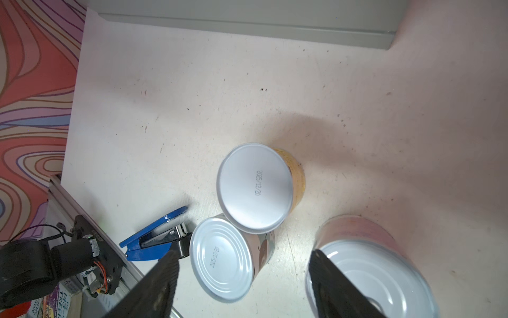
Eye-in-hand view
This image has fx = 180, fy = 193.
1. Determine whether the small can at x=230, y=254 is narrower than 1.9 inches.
No
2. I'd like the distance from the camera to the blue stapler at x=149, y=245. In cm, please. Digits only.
28
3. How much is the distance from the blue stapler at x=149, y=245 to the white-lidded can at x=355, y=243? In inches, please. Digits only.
11
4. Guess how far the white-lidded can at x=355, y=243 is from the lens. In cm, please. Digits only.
12
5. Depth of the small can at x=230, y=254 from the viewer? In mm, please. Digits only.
169
